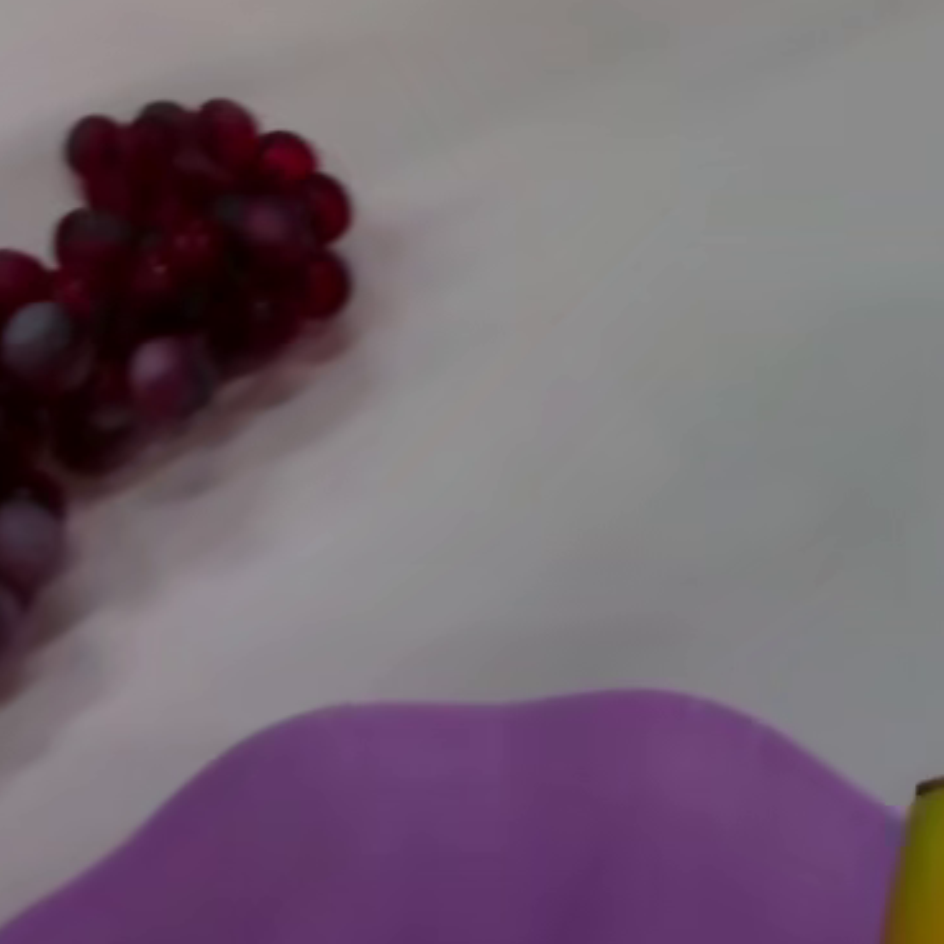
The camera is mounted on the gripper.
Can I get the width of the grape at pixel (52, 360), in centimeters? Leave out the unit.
2

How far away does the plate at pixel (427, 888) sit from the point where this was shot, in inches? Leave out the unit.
11

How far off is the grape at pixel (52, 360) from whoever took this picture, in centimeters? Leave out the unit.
34

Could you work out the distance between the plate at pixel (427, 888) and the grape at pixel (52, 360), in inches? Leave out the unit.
6

